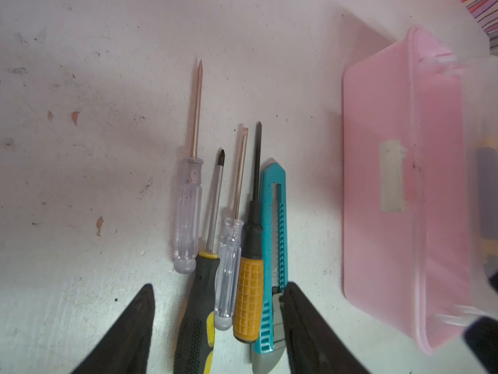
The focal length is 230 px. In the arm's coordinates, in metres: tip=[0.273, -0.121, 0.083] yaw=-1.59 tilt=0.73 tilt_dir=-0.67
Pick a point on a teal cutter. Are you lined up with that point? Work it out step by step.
Teal cutter: at (267, 349)
Where the gripper would land if lowered straight down: (163, 255)
Error right in the picture ≈ 0.082 m
Error up in the picture ≈ -0.075 m
Picture right, in the arm's axes = (cos(yaw), sin(yaw)) = (cos(-1.59), sin(-1.59)) = (-0.019, -1.000)
Picture up, in the arm's axes = (-sin(yaw), cos(yaw)) = (1.000, -0.019)
Move = error right · picture right + error up · picture up = 0.082 · (-0.019, -1.000) + (-0.075) · (1.000, -0.019) = (-0.077, -0.081) m
Goal = tip + move = (0.273, -0.121) + (-0.077, -0.081) = (0.196, -0.202) m
Length of the move = √((-0.077)² + (-0.081)²) = 0.112 m
Lined up (within 0.02 m)? 0.112 ≥ 0.02, so no
